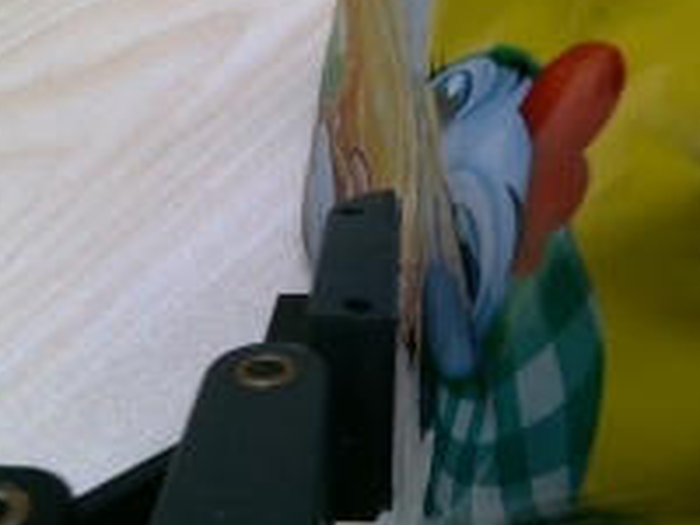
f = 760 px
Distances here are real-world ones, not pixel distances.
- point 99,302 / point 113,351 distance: 1.1 centimetres
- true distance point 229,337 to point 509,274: 9.4 centimetres
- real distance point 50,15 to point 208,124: 5.2 centimetres
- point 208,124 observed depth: 17.5 centimetres
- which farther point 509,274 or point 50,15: Point 50,15
